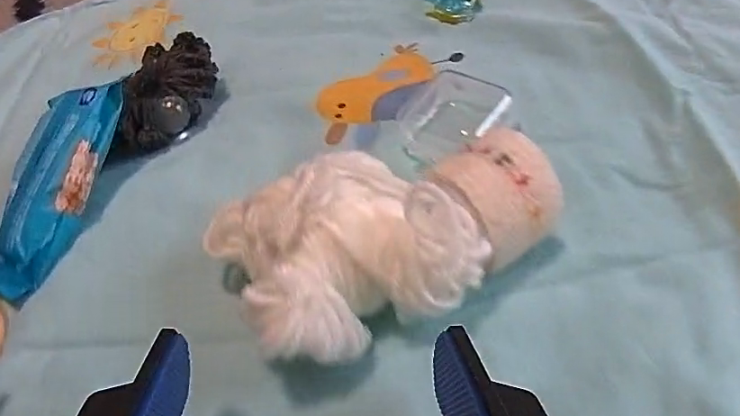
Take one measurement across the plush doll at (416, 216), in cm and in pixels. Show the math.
True span ≈ 8.6 cm
Endpoints: (242, 306), (541, 152)
Span in pixels = √((541 - 242)² + (306 - 152)²) = 336 px
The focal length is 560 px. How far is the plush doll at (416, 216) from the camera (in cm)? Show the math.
Depth = focal length · true span / span in pixels = 560 · 8.6 / 336 = 14.3 cm
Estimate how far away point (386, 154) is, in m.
0.19
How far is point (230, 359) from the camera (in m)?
0.15
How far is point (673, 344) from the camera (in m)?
0.12
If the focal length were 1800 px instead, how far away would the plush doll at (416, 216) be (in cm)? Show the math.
Depth = focal length · true span / span in pixels = 1800 · 8.6 / 336 = 46.1 cm
